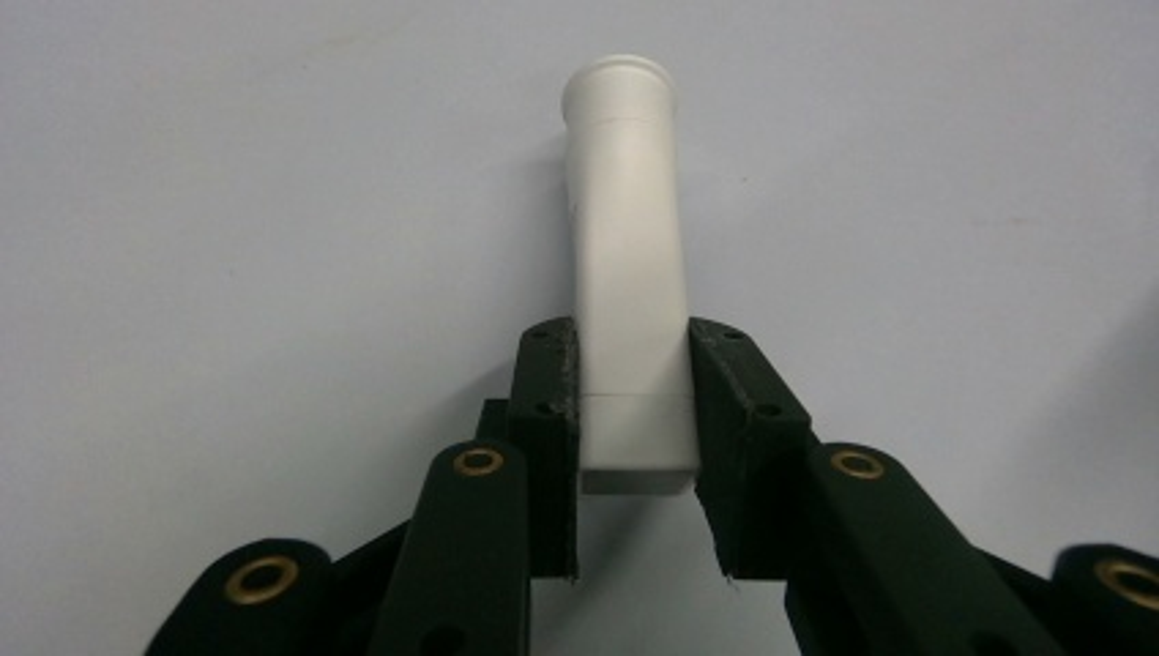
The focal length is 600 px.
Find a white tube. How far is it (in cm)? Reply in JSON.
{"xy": [638, 416], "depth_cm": 9.0}
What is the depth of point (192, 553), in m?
0.105
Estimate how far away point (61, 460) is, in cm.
11.1
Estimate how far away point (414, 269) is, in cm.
13.7
